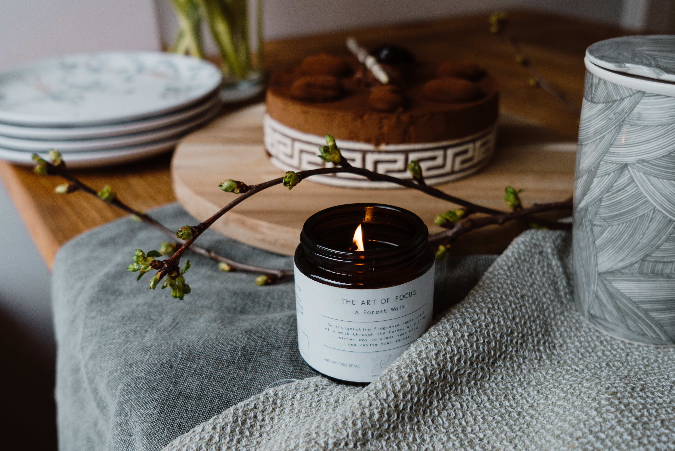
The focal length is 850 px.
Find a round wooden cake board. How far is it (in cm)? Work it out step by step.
Position in the image: (290, 209)
Edges: (174, 184), (571, 182)
Apparent span = sqrt((571 - 174)^2 + (184 - 182)^2) = 397 px
True span: about 30.3 cm
Distance from the camera = focal length * true span / apparent span = 850 * 30.3 / 397 = 64.9 cm
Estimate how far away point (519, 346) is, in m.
0.481
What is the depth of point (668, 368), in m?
0.472
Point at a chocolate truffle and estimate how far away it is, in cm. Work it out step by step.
Position in the image: (451, 90)
Edges: (422, 89), (482, 92)
Apparent span = sqrt((482 - 422)^2 + (92 - 89)^2) = 60 px
True span: about 4.4 cm
Distance from the camera = focal length * true span / apparent span = 850 * 4.4 / 60 = 62.3 cm
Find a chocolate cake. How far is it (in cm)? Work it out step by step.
Position in the image: (382, 116)
Edges: (266, 114), (495, 118)
Apparent span = sqrt((495 - 266)^2 + (118 - 114)^2) = 229 px
True span: about 16.9 cm
Distance from the camera = focal length * true span / apparent span = 850 * 16.9 / 229 = 62.7 cm
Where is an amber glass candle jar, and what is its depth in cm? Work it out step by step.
Position in the image: (362, 289)
Edges: (344, 380), (378, 205)
Apparent span = sqrt((378 - 344)^2 + (380 - 205)^2) = 178 px
True span: about 9.7 cm
Distance from the camera = focal length * true span / apparent span = 850 * 9.7 / 178 = 46.3 cm
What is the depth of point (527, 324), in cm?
49.2
